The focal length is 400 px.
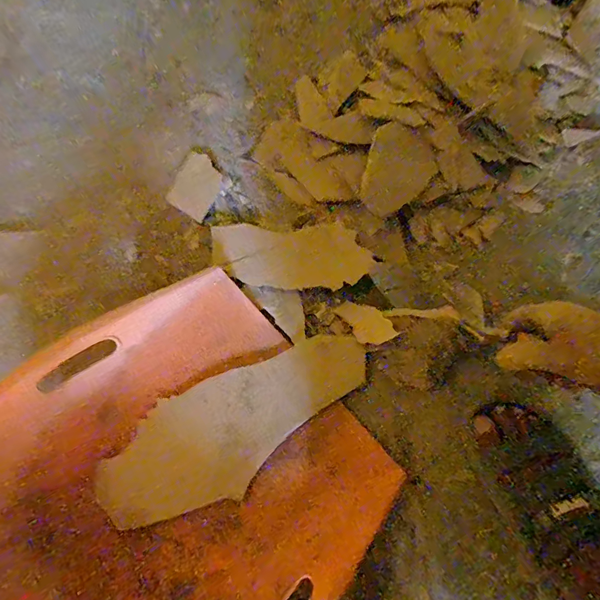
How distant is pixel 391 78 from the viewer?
57.2 cm

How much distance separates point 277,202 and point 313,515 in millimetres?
404

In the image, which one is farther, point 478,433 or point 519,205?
point 519,205

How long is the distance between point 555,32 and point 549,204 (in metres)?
0.249

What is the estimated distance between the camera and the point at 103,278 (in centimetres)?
53.1

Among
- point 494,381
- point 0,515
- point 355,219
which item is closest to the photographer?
point 0,515

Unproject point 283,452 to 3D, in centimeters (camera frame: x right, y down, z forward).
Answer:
(-2.1, 19.1, 50.5)

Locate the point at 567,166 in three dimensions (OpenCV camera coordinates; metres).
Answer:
(0.368, -0.184, 0.555)

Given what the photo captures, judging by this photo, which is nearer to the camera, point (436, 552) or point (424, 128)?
point (436, 552)

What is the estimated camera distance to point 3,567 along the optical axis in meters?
0.361

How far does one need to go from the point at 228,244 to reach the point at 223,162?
0.410 feet

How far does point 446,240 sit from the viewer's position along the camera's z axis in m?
0.552

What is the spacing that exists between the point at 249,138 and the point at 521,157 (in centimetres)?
37.6

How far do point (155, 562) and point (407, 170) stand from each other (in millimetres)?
565

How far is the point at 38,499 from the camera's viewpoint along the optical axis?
0.406m

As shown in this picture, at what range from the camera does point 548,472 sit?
18.01 inches

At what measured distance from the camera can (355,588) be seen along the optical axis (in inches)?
18.25

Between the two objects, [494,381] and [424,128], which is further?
[424,128]

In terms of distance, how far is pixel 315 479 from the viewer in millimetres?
498

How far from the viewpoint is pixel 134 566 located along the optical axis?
43.2cm

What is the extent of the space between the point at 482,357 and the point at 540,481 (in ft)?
0.495

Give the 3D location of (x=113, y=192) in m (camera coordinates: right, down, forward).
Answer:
(-0.264, -0.152, 0.568)

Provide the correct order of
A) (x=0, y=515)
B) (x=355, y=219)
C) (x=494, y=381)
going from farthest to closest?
(x=355, y=219), (x=494, y=381), (x=0, y=515)
